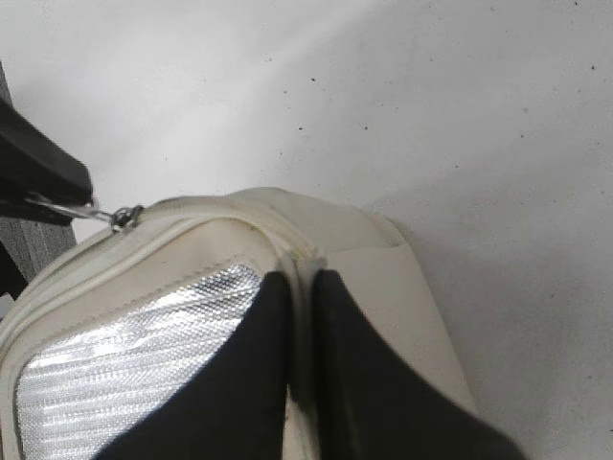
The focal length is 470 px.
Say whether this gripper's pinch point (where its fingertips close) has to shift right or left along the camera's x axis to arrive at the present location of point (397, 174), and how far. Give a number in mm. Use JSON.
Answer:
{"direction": "right", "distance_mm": 46}

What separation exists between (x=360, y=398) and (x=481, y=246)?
167 mm

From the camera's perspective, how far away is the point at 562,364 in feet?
0.663

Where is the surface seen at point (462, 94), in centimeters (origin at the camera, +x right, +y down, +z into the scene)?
(7.3, -5.6, 22.4)

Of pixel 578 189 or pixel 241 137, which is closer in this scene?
pixel 578 189

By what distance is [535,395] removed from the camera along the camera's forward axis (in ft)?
0.677

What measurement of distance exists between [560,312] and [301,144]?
150mm

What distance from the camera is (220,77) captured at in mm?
288

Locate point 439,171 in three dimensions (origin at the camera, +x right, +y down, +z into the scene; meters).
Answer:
(0.063, -0.020, 0.228)

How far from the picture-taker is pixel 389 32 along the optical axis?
241mm

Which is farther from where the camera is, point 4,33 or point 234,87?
point 4,33

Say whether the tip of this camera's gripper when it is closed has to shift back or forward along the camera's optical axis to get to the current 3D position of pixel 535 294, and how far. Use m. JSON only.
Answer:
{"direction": "forward", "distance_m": 0.087}

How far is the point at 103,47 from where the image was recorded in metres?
0.336

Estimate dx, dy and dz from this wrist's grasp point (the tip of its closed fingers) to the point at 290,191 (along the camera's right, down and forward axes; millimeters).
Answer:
(-9, -37, 141)

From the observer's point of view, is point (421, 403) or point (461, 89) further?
point (461, 89)

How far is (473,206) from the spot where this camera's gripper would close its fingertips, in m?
0.129

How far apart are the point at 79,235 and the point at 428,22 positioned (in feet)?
0.924

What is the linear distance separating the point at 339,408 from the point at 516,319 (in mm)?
171

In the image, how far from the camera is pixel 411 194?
0.766 ft

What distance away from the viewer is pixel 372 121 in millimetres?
244

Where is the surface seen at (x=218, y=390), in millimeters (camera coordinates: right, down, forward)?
(-13, 27, 71)

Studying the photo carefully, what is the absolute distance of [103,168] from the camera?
0.333 m

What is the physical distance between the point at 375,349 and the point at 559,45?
0.184 meters

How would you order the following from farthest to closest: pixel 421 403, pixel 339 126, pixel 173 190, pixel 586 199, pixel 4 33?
pixel 4 33 > pixel 173 190 > pixel 339 126 > pixel 586 199 > pixel 421 403

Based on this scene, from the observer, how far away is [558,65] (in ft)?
0.674

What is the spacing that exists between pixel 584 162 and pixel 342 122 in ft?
0.375

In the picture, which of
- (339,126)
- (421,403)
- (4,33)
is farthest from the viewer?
(4,33)
